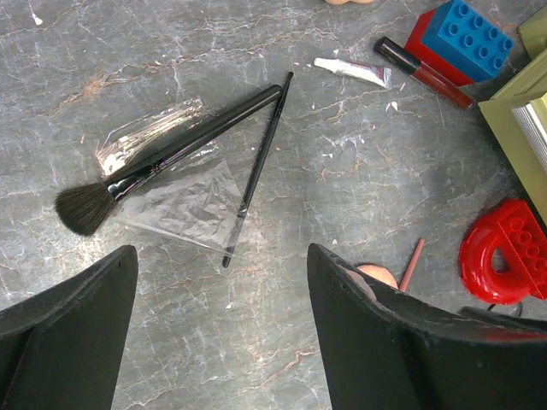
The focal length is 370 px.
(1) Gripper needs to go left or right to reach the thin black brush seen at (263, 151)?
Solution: Looks like right.
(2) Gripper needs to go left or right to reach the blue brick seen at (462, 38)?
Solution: Looks like right.
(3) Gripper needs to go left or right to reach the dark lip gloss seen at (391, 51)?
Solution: Looks like right.
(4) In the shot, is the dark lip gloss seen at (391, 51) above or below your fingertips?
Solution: In the shot, the dark lip gloss seen at (391, 51) is above the fingertips.
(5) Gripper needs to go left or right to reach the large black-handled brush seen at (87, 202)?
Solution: Looks like left.
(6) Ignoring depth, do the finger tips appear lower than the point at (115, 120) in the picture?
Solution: Yes.
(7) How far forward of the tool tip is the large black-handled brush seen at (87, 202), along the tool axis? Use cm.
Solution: Estimated 8.8cm.
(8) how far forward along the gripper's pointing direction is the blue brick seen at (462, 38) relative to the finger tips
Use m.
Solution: Around 0.193m to go.
